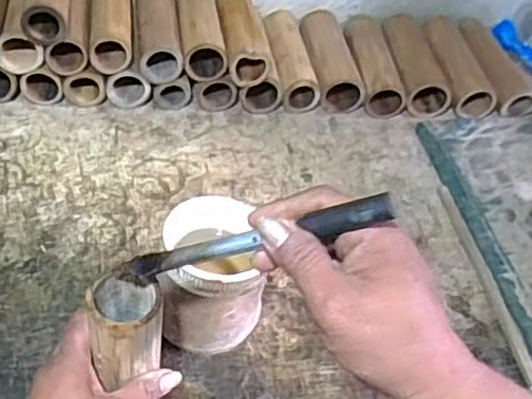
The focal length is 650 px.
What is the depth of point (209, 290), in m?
0.561
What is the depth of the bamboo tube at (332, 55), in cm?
92.0
